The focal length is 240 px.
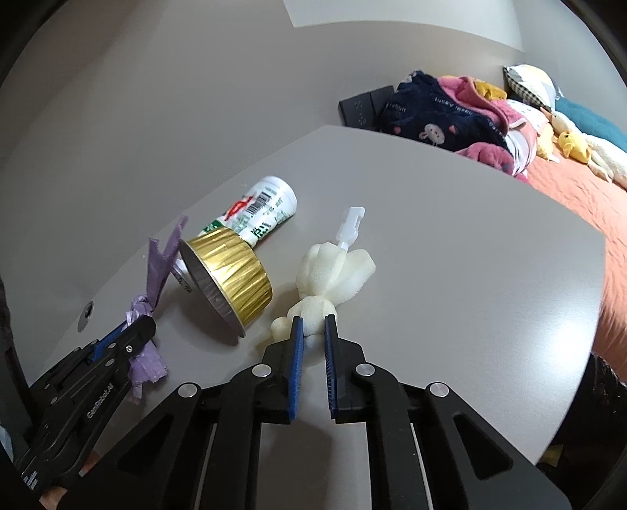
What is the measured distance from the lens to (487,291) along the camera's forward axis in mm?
135

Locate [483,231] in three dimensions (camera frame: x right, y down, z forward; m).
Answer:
(0.143, -0.027, 0.166)

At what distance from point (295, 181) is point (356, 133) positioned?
6.09 inches

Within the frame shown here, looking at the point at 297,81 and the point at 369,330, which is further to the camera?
the point at 297,81

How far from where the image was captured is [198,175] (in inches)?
13.45

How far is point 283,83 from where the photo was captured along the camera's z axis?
1.079ft

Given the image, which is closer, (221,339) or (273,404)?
(273,404)

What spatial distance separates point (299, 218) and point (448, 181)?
0.166m

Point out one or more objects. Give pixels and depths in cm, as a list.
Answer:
- grey table (470, 255): 15.7 cm
- white drink bottle (259, 212): 21.6 cm
- black box (363, 106): 43.3 cm
- white plastic clip (351, 226): 16.3 cm
- cream foam wad (333, 275): 14.4 cm
- gold foil cup (231, 275): 13.0 cm

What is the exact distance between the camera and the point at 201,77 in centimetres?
24.9

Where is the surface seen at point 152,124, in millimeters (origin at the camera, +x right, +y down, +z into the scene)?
(-238, -204, 249)

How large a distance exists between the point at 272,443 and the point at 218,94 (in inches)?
16.75

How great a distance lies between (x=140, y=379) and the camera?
0.441 feet

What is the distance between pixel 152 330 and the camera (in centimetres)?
15.2

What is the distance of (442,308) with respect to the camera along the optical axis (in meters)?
0.141

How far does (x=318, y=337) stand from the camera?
12.7 cm

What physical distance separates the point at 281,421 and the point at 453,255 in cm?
16.3

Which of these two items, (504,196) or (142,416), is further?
(504,196)
